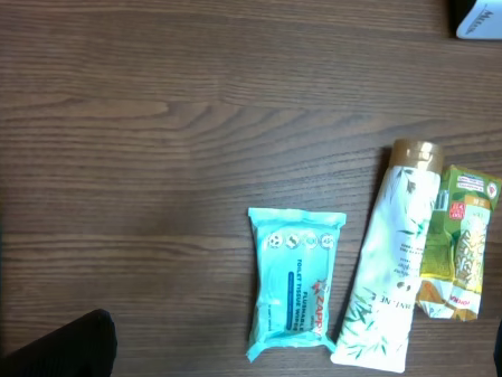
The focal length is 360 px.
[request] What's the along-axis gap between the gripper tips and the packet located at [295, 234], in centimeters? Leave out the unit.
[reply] 20.2
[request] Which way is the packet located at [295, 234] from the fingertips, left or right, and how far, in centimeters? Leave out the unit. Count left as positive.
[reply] 0.3
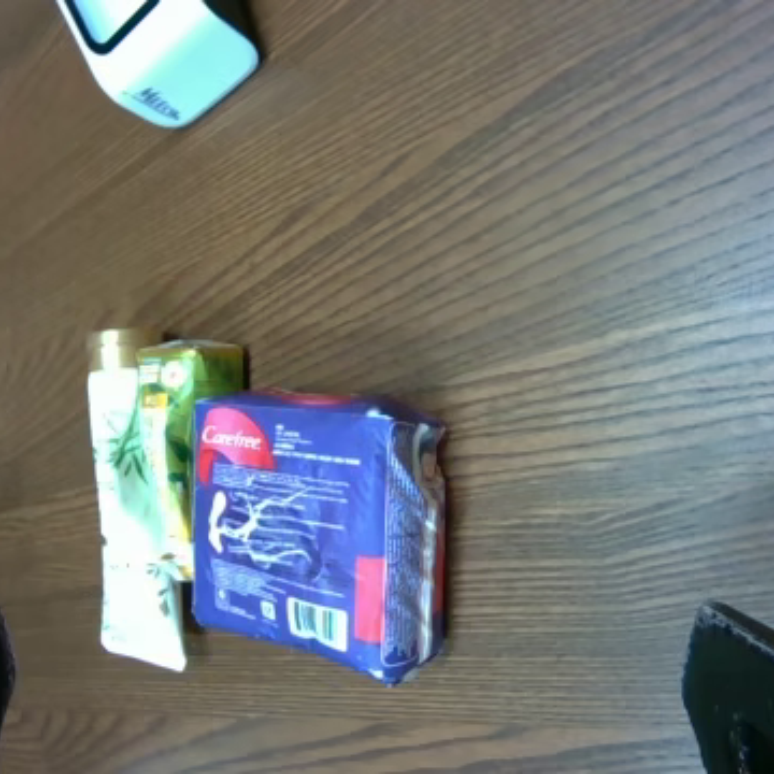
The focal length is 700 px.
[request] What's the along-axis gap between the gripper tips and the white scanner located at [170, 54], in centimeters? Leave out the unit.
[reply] 36.1
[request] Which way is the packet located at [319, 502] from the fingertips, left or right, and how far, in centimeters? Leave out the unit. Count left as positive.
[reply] 1.2
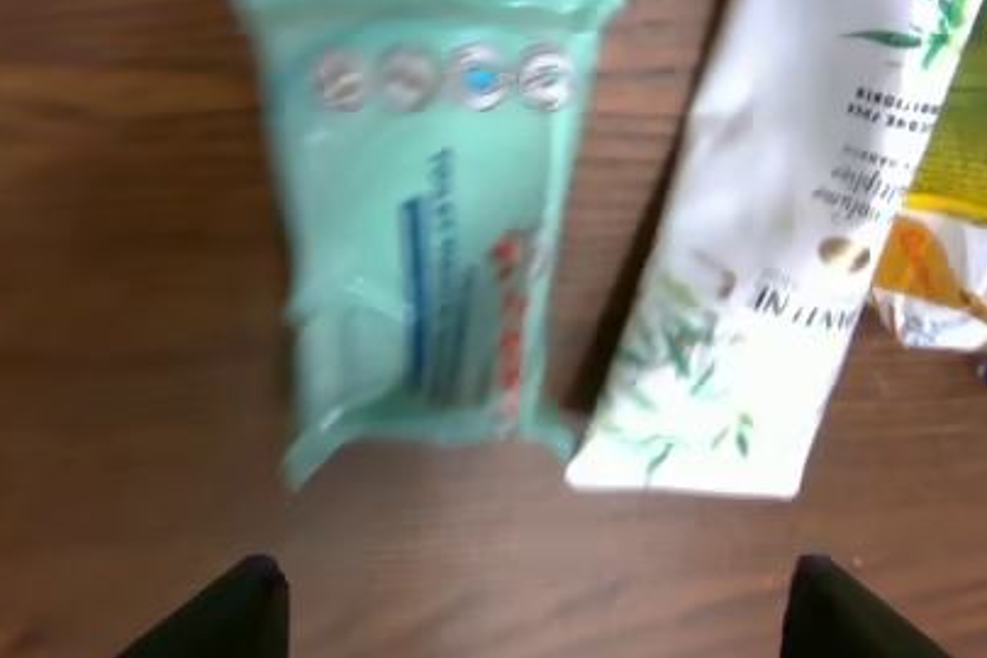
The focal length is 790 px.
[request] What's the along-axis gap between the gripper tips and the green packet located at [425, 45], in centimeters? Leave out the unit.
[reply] 11.2
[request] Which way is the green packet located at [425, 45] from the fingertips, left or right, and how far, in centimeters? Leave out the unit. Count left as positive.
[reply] 2.1
